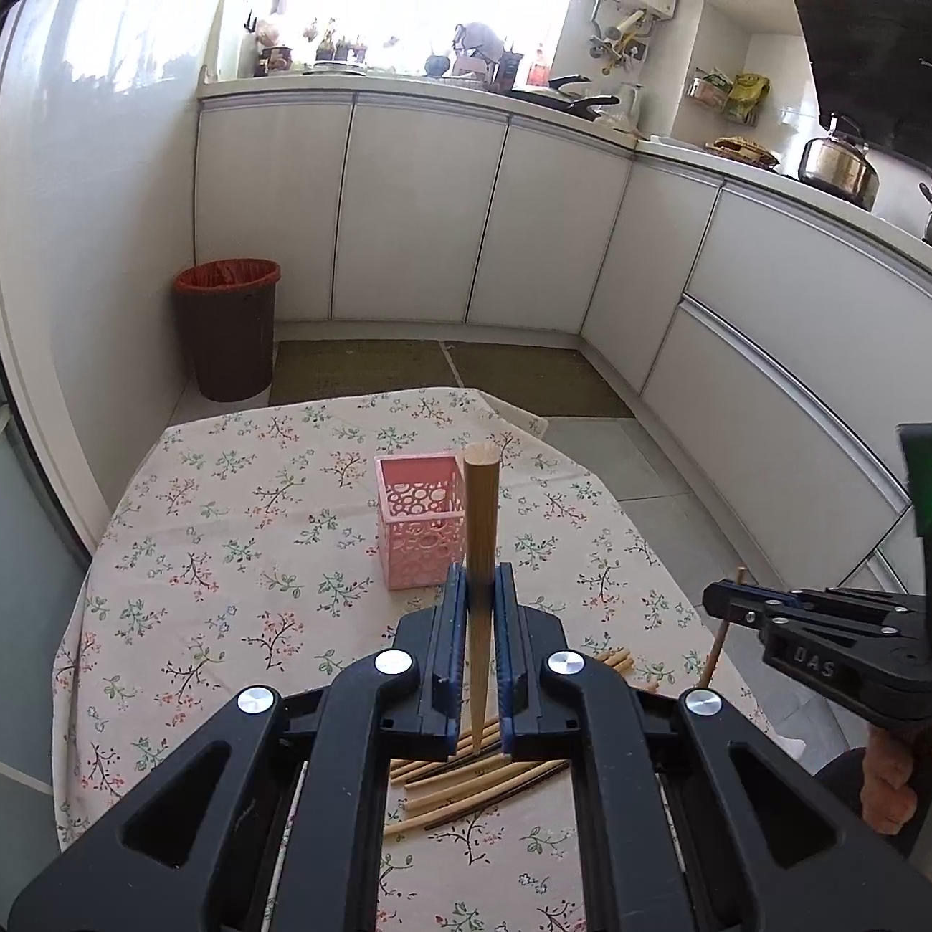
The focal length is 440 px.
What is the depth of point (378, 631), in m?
0.35
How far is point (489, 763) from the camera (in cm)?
28.2
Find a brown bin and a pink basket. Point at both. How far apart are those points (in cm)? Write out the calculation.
Brown bin: pixel (226, 302), depth: about 76.8 cm
Pink basket: pixel (421, 487), depth: about 39.5 cm
Difference across the image: about 60.5 cm
Depth difference = 76.8 - 39.5 = 37.3 cm
Distance = sqrt(difference across the image^2 + depth difference^2) = sqrt(60.5^2 + 37.3^2) = 71.1 cm
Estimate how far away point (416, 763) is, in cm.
27.1
